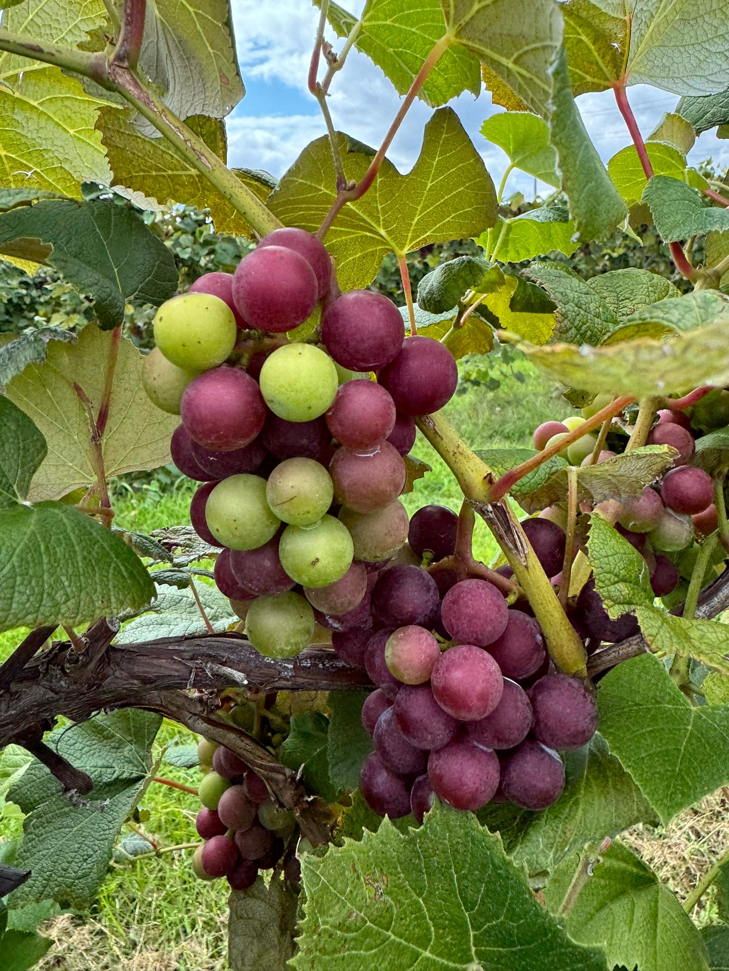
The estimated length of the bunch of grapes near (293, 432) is 4.3 inches.
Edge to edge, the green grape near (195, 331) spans 0.8 inches.
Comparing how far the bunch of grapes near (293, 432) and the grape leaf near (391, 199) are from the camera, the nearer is the bunch of grapes.
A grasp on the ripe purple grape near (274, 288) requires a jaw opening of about 0.8 inches.
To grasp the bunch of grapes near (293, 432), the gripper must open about 2.9 inches.
